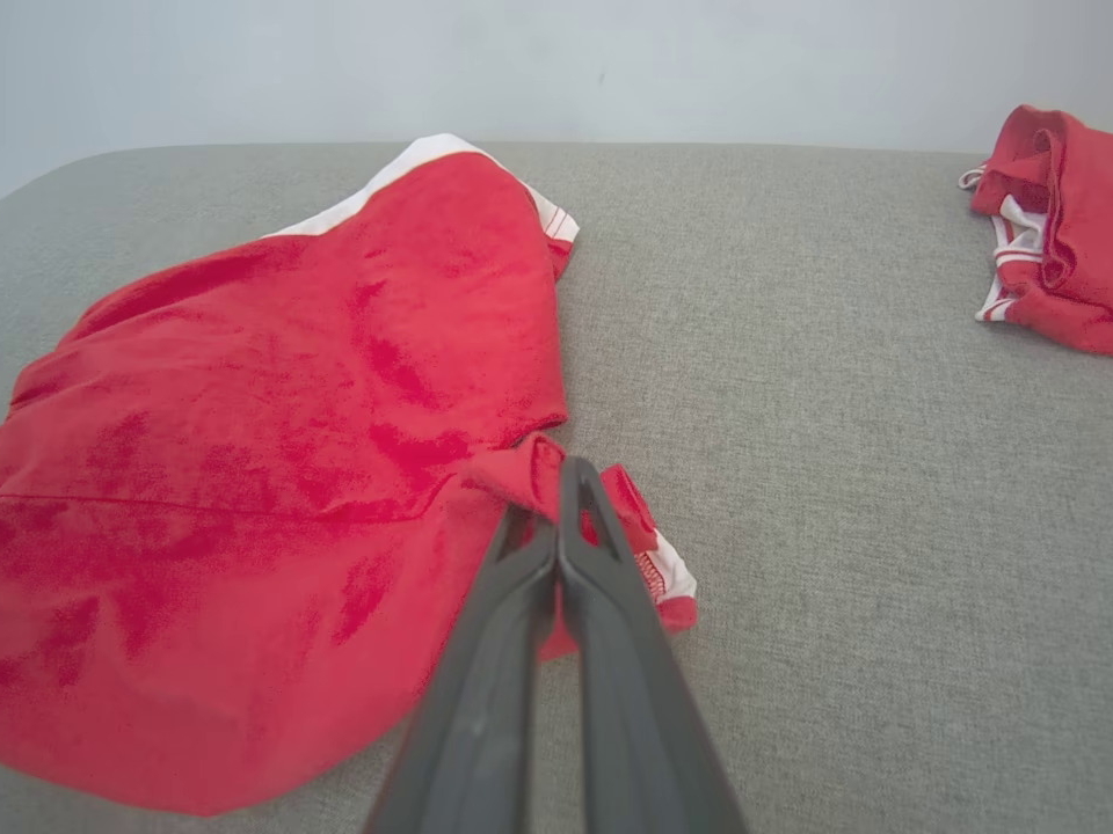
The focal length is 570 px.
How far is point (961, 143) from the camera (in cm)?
49.2
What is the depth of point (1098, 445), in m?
0.213
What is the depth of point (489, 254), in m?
0.260
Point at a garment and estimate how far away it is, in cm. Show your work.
Pixel: (277, 463)
Endpoints: (39, 776), (498, 163)
Span in the image = √((498 − 39)² + (776 − 163)²) = 766 px
True span ≈ 28.8 cm
Distance from the camera = focal length × true span ÷ span in the image = 570 × 28.8 ÷ 766 = 21.4 cm
